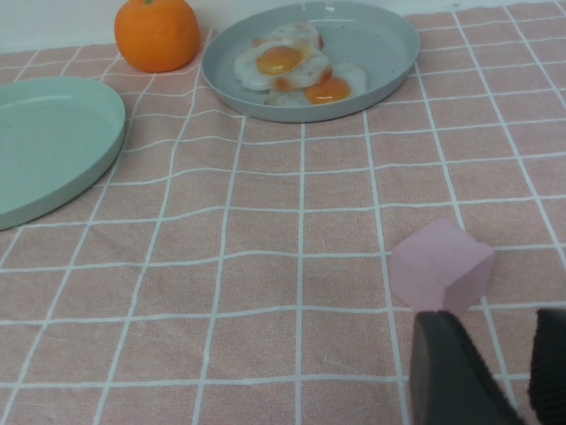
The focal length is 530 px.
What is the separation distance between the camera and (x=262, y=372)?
262mm

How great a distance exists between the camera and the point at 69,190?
1.205ft

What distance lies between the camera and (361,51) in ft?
1.571

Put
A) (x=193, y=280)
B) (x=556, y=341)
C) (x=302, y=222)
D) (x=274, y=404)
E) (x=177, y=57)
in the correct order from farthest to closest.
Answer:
(x=177, y=57)
(x=302, y=222)
(x=193, y=280)
(x=274, y=404)
(x=556, y=341)

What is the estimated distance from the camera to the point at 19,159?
42.2cm

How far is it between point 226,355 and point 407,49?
0.316 metres

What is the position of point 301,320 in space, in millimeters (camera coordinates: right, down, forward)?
(10, 57, 280)

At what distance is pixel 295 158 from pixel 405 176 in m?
0.080

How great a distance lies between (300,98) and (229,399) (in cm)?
25.5

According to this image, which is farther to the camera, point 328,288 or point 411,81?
point 411,81

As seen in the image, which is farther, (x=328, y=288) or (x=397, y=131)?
(x=397, y=131)

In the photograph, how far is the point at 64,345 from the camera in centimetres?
28.8

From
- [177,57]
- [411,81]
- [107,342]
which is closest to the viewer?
[107,342]

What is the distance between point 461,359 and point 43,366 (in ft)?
0.827

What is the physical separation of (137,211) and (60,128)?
140 mm

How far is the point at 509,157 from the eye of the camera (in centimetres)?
35.7

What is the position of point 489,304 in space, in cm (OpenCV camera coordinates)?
(10.6, 4.7, 27.5)

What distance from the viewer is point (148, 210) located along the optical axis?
36.2cm

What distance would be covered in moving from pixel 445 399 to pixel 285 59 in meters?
0.404

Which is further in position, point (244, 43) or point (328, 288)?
point (244, 43)

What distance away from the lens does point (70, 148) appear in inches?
16.71

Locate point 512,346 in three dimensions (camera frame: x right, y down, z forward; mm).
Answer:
(110, 64, 256)

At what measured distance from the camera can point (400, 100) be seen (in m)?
0.422
